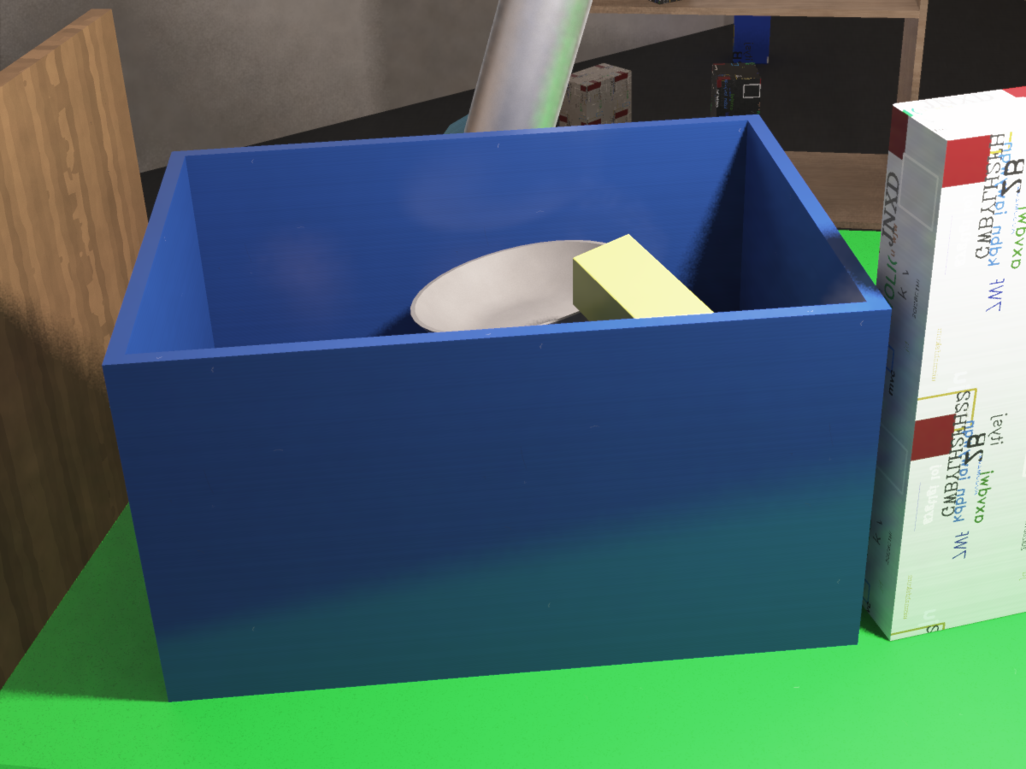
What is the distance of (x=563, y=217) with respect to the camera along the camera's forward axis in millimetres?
1035

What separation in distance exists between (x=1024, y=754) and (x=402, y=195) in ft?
1.735

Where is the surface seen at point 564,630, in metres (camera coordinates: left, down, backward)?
(-0.029, 0.140, -0.845)

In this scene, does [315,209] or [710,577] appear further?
[315,209]

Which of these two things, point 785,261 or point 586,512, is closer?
point 586,512

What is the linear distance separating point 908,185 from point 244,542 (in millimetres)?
396

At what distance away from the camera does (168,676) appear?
838 mm

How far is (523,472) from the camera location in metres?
0.790

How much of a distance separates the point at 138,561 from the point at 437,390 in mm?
311

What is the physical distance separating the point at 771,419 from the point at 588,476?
0.333 ft

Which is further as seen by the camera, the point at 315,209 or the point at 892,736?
the point at 315,209

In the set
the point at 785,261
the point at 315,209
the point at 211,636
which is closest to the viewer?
the point at 211,636

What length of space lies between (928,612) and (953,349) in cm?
17.6

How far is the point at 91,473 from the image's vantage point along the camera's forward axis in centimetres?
140.7

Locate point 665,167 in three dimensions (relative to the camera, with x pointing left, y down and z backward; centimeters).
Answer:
(-10.5, -15.0, -102.3)

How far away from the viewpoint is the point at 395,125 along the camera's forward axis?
3.488m

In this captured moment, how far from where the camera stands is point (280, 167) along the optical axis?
3.280 feet

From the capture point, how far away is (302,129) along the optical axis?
3467mm

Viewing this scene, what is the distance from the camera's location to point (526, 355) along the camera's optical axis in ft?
2.478

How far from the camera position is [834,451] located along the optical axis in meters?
0.800

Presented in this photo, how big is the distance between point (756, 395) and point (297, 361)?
0.238 m

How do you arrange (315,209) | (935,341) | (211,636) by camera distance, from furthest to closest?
(315,209), (211,636), (935,341)

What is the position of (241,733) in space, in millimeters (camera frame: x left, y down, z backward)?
(150, 193, -822)
